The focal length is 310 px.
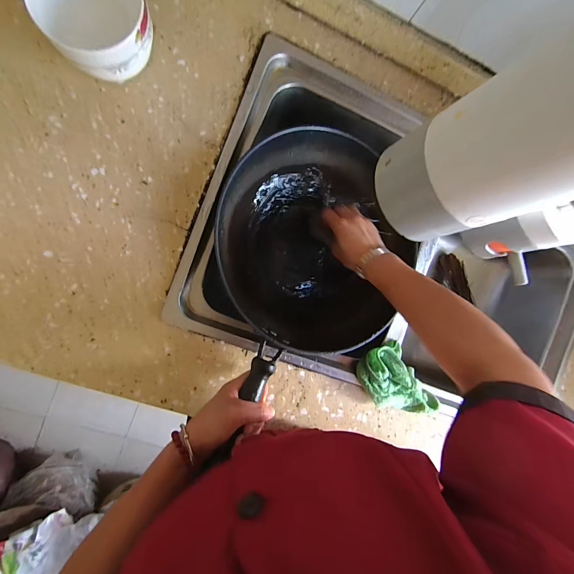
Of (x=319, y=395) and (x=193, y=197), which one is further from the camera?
(x=319, y=395)

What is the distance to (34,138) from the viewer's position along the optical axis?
1.275ft

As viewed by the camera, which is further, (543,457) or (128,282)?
(128,282)

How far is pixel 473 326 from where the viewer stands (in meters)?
0.333

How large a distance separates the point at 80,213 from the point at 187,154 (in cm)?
16.2

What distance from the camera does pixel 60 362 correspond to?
410 mm

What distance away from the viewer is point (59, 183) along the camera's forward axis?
39.7 centimetres

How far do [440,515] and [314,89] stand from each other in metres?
0.515

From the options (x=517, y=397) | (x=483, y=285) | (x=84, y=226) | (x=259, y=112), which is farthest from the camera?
(x=483, y=285)

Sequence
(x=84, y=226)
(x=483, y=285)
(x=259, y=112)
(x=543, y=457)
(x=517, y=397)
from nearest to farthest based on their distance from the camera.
(x=543, y=457), (x=517, y=397), (x=84, y=226), (x=259, y=112), (x=483, y=285)

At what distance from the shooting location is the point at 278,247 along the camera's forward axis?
1.749ft

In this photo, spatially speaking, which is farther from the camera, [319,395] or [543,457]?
[319,395]

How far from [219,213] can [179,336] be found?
182mm

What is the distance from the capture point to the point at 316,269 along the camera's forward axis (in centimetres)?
55.8

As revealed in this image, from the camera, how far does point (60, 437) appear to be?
3.957ft

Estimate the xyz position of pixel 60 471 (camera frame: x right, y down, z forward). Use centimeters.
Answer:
(-77.3, 63.2, 103.8)

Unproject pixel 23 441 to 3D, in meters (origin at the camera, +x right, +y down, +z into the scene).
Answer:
(-0.997, 0.586, 1.150)

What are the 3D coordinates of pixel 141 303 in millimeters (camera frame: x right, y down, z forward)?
(-202, 23, 421)

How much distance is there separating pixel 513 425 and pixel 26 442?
1548 millimetres

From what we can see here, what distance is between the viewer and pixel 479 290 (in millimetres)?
696

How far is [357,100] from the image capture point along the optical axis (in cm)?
46.3

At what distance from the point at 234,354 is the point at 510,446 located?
1.076 ft
